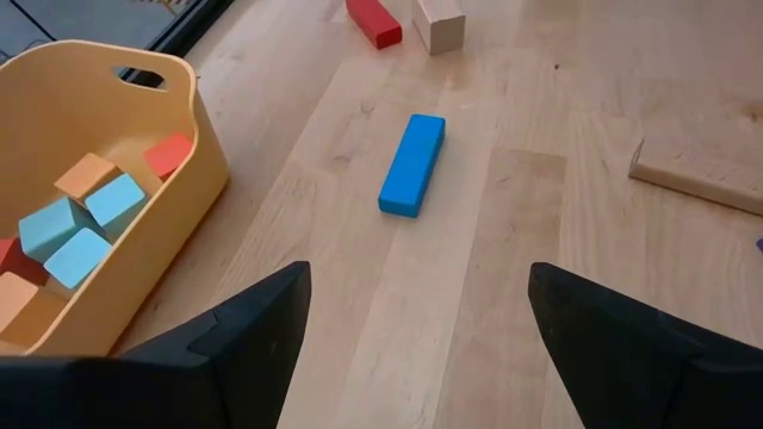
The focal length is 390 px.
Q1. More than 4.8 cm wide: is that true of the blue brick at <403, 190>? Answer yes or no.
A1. No.

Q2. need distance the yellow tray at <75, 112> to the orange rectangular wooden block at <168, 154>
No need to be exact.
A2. ~9 cm

